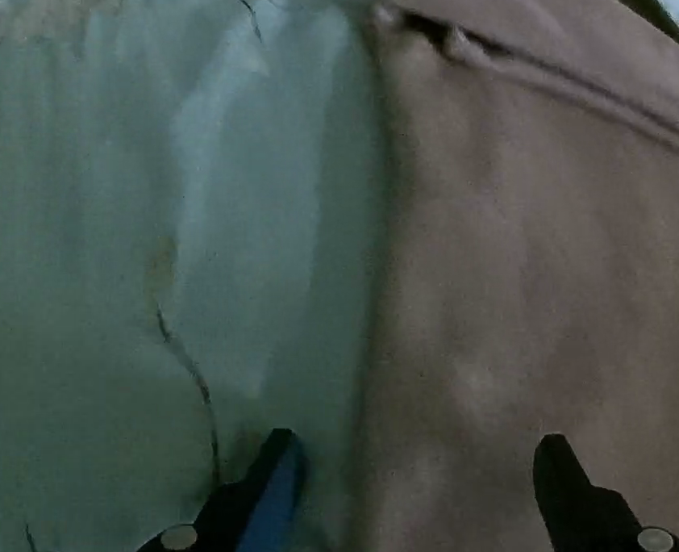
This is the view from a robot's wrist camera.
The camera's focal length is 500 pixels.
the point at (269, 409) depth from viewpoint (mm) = 120
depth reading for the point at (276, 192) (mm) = 155
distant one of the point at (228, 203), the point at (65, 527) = point at (228, 203)
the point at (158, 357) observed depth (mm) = 119
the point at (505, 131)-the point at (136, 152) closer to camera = point at (136, 152)
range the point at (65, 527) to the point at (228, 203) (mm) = 101
